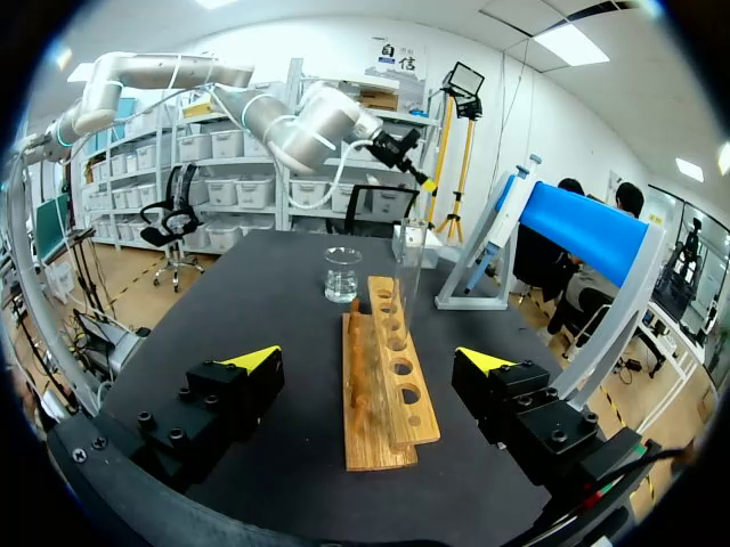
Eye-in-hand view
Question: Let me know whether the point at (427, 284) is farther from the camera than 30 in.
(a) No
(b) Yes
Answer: a

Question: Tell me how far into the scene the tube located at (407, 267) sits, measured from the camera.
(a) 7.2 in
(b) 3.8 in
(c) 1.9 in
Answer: a

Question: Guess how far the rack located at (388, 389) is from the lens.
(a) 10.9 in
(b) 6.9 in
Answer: b

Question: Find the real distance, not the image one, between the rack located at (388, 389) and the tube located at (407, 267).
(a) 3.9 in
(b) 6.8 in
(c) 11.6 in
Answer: a

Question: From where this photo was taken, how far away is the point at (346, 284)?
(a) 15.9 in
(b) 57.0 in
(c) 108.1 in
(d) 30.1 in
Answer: a

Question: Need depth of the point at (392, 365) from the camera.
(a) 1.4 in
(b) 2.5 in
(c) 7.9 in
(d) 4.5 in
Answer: c

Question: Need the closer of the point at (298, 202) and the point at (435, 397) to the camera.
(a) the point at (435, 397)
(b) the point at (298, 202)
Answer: a

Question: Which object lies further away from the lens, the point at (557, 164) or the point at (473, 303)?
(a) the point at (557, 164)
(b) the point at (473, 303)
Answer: a

